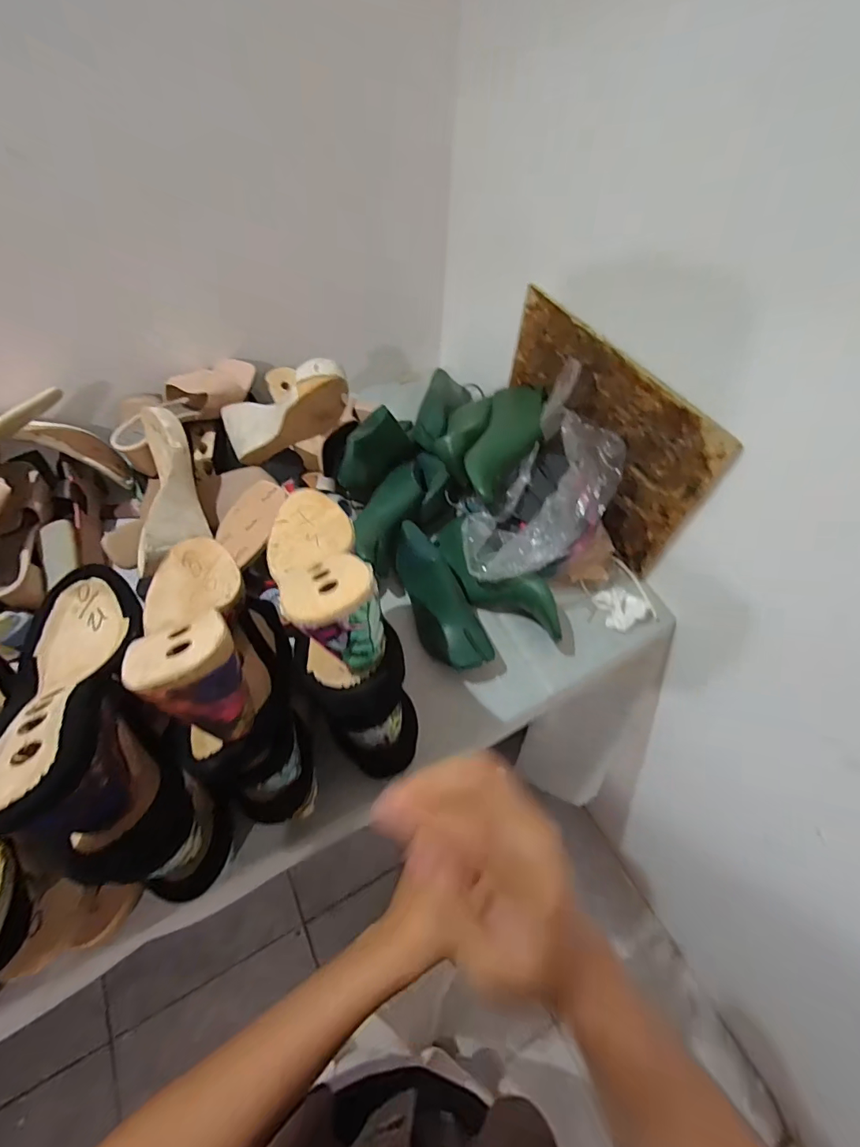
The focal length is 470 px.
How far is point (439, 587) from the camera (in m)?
0.591
